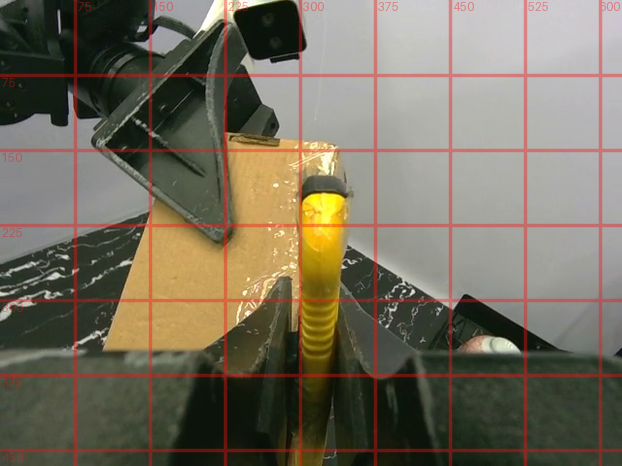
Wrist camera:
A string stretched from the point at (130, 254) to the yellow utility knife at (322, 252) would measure 709 mm.
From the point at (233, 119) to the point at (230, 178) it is 76 mm.
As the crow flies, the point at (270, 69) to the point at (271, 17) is 645 mm.
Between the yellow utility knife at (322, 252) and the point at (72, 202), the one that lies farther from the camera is the point at (72, 202).
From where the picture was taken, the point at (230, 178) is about 200 mm away.
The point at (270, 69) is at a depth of 835 mm.
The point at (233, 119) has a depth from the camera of 258 mm.
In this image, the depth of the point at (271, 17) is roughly 238 mm.
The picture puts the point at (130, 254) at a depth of 695 mm.
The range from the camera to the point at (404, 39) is 658 mm.
